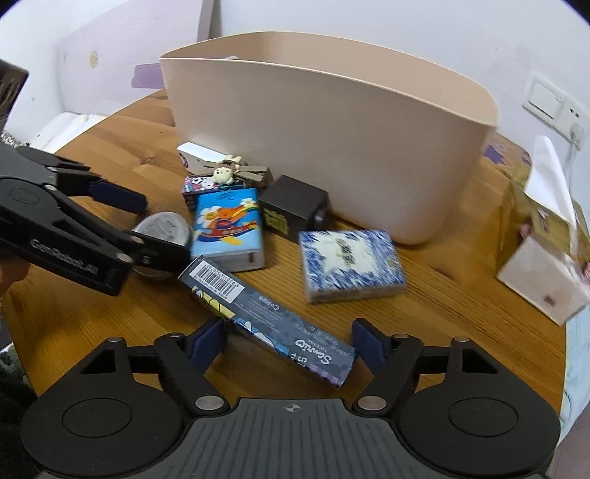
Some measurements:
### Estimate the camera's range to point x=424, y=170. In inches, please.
5.5

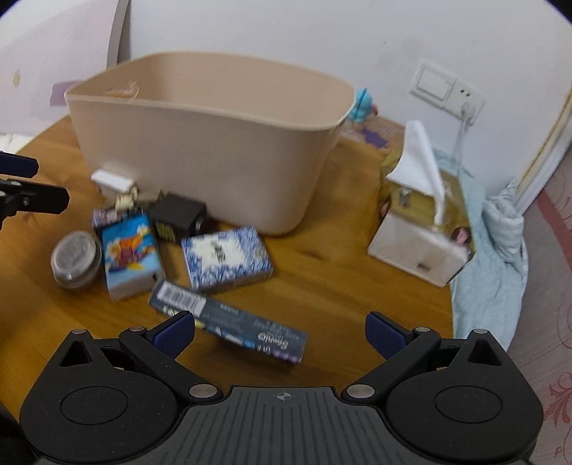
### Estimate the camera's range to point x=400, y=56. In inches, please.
16.6

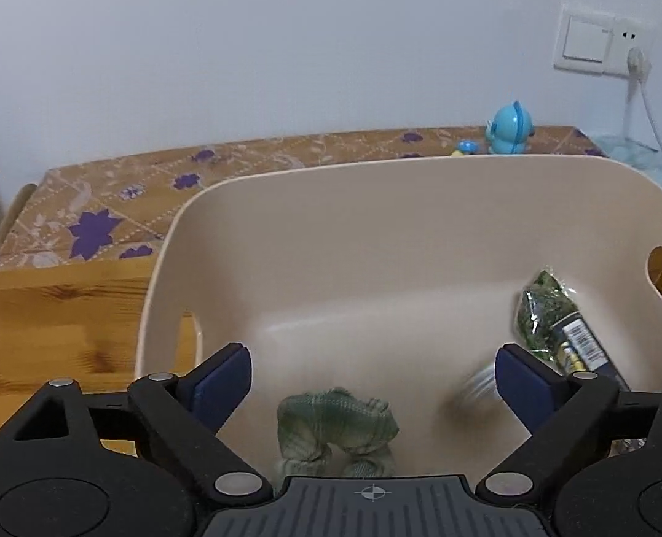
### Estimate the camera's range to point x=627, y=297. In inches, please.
11.0

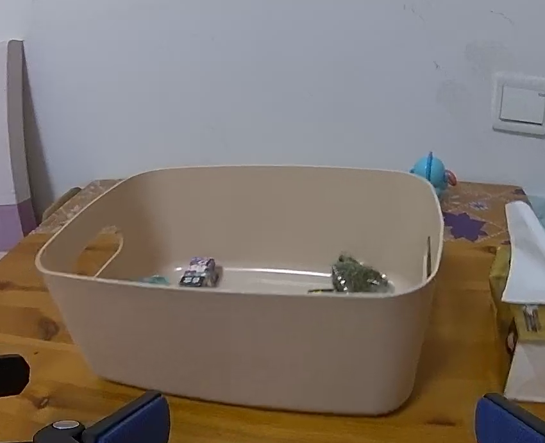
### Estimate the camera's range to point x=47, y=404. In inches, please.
14.1

